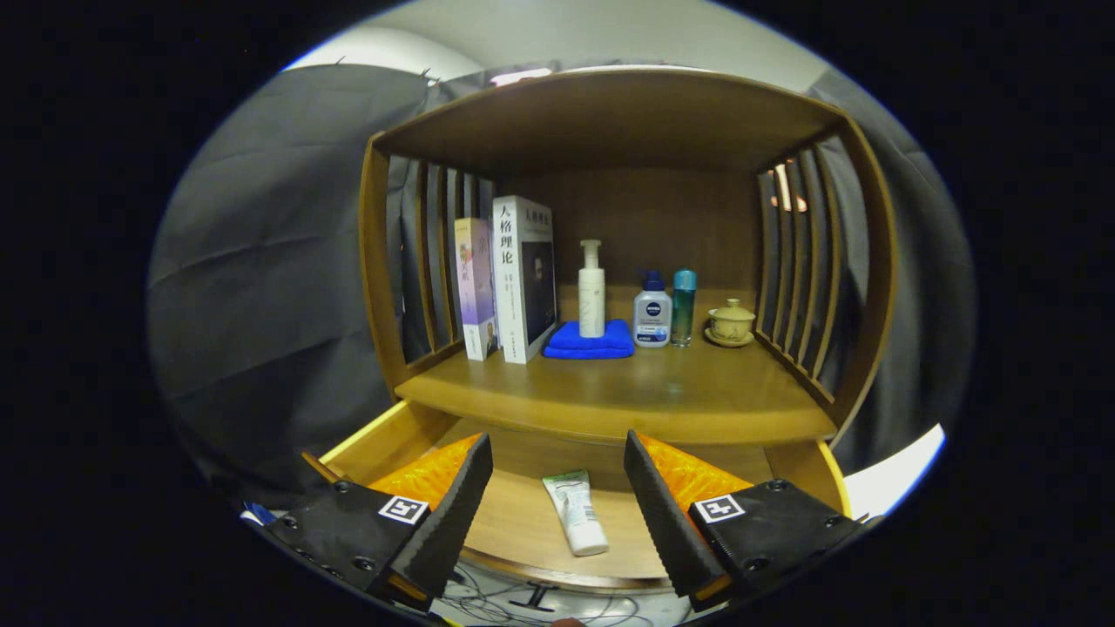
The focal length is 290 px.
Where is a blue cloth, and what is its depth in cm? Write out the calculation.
Location: (571, 347)
Endpoints: (549, 340), (631, 339)
Apparent size = √((631 - 549)² + (340 - 339)²) = 82 px
Physical size ≈ 12.2 cm
Depth = focal length · physical size / apparent size = 290 · 12.2 / 82 = 43.1 cm
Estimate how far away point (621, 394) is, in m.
0.307
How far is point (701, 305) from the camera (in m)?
0.493
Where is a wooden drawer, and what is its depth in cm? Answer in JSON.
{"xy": [369, 458], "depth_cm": 23.8}
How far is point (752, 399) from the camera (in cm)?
25.8
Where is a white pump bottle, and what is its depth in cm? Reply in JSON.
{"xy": [590, 275], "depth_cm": 44.2}
